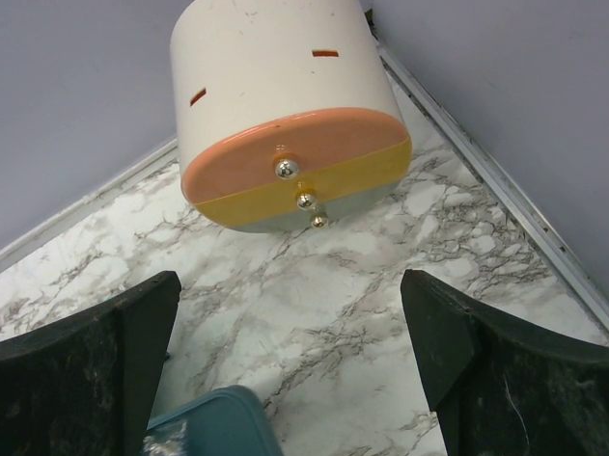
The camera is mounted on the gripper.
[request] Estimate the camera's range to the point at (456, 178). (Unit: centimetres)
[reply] Approximately 50.4 centimetres.
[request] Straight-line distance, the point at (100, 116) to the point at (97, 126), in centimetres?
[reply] Somewhere around 2.1 centimetres.
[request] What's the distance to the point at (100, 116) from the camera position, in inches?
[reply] Around 21.0 inches.
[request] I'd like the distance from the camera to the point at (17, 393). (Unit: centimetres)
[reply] That's 6.5 centimetres.
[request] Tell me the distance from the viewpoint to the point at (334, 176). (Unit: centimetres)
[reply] Somewhere near 37.7 centimetres.
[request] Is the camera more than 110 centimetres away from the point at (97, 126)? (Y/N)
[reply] N
